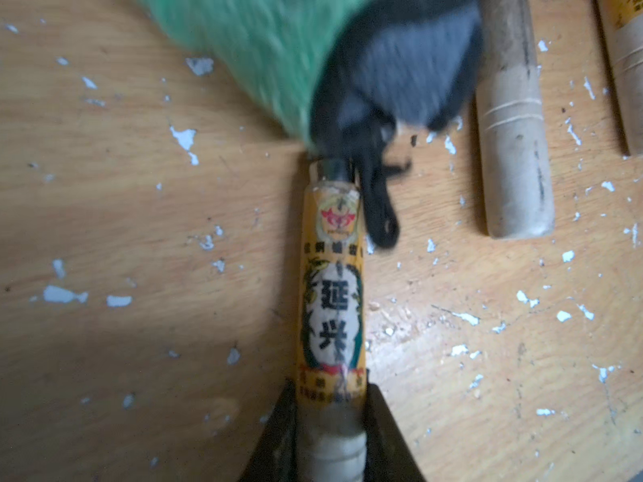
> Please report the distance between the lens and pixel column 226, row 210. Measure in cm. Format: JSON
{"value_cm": 9.6}
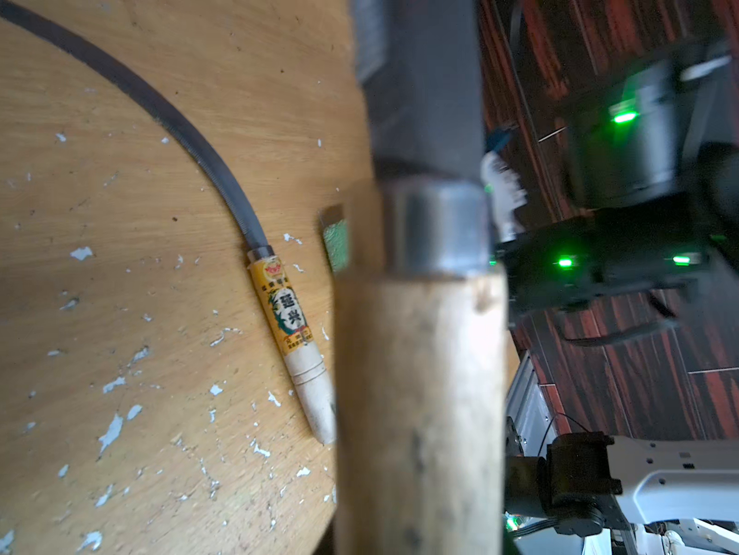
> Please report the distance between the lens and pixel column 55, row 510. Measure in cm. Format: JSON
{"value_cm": 14.5}
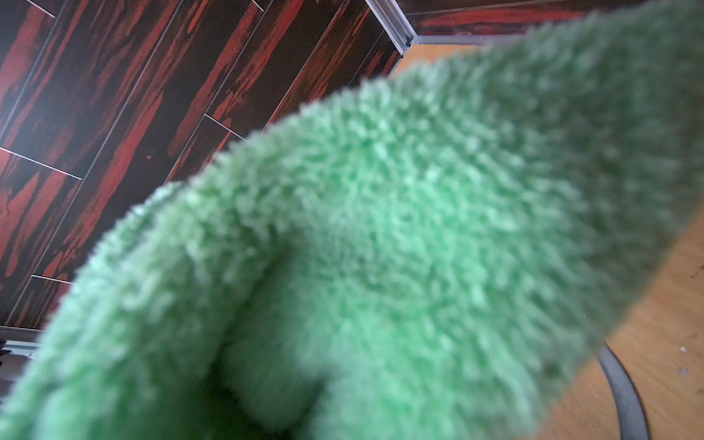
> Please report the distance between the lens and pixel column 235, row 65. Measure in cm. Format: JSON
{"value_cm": 56.0}
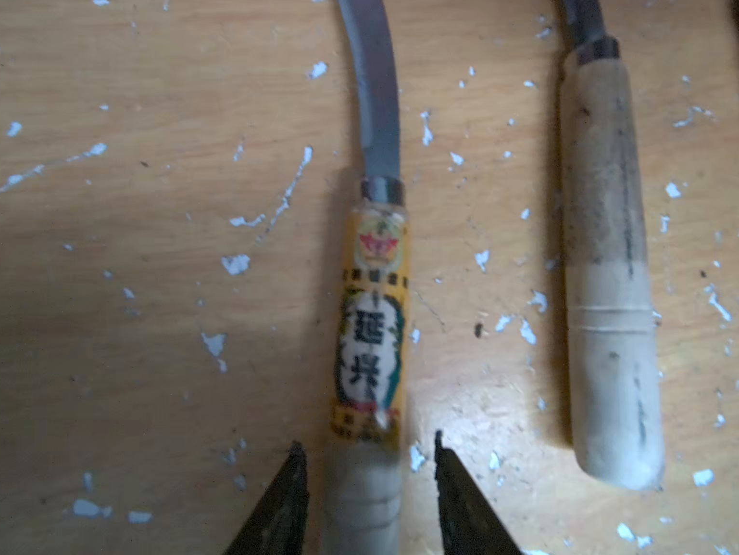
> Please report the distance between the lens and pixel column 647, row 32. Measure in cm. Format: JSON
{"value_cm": 13.2}
